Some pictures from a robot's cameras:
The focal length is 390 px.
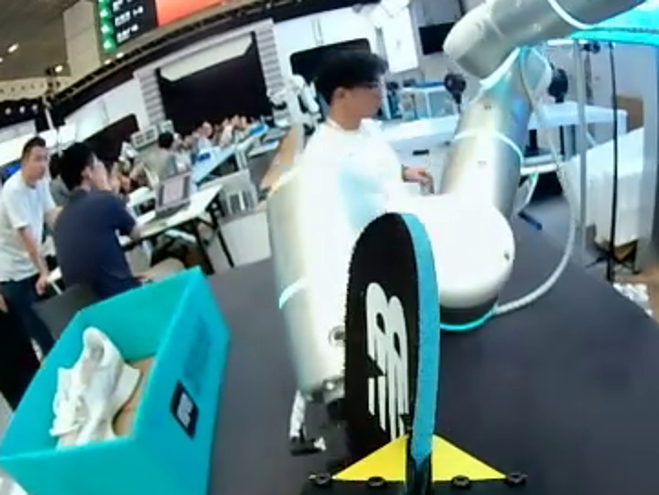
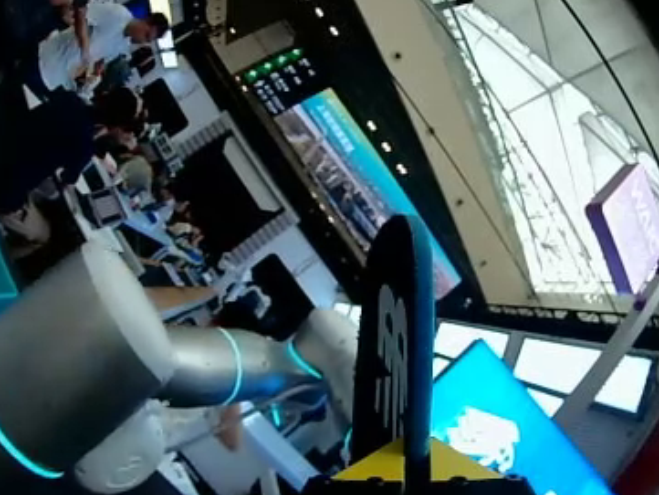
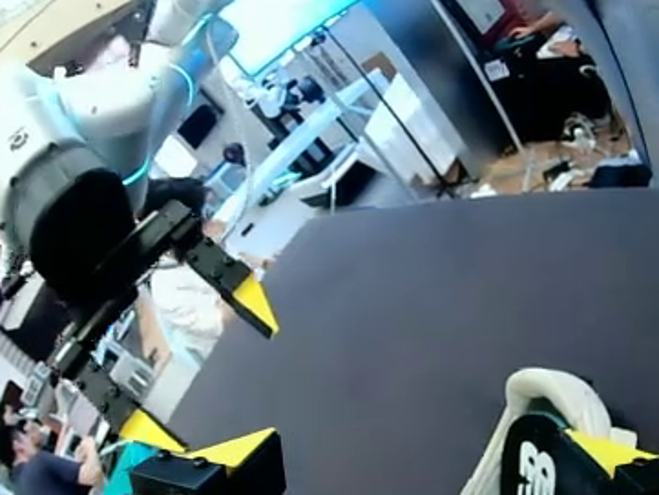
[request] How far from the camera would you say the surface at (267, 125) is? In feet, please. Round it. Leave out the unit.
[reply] 10
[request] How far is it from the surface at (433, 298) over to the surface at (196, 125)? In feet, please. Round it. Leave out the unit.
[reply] 18
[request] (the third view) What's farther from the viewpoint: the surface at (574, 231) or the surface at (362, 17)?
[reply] surface at (362, 17)
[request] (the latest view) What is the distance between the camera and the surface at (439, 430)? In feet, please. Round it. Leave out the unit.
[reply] 1
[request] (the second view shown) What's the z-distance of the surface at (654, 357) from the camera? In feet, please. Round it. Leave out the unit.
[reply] 7
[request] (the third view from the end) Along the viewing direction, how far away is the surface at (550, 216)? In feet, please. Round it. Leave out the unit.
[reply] 8
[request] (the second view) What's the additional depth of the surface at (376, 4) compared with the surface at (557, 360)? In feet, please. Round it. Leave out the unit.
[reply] 7
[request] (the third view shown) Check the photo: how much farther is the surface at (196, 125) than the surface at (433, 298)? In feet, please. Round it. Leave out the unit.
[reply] 16
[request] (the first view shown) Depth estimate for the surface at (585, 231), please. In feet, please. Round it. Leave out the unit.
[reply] 6
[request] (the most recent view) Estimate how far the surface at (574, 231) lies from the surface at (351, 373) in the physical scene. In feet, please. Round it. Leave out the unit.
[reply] 1
